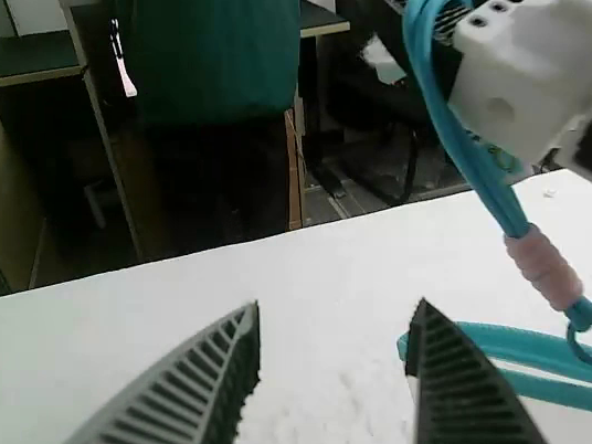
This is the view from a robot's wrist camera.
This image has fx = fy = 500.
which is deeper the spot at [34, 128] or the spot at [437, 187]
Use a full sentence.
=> Between the spot at [34, 128] and the spot at [437, 187], the one lying at greater depth is the spot at [437, 187].
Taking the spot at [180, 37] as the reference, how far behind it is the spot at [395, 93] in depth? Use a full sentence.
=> The front-to-back separation from the spot at [180, 37] back to the spot at [395, 93] is 1.19 m.
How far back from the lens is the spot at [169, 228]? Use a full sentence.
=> The spot at [169, 228] is at a depth of 1.45 m.
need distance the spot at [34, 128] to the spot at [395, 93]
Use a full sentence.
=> From the spot at [34, 128] to the spot at [395, 93] it is 1.52 m.
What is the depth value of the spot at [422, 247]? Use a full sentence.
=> Looking through the camera, the spot at [422, 247] is about 0.64 m away.
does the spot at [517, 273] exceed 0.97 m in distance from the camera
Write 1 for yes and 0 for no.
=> 0
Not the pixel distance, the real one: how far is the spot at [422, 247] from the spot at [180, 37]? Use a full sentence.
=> The estimated distance from the spot at [180, 37] to the spot at [422, 247] is 0.74 m.
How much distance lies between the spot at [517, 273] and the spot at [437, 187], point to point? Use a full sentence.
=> distance from the spot at [517, 273] to the spot at [437, 187] is roughly 1.91 m
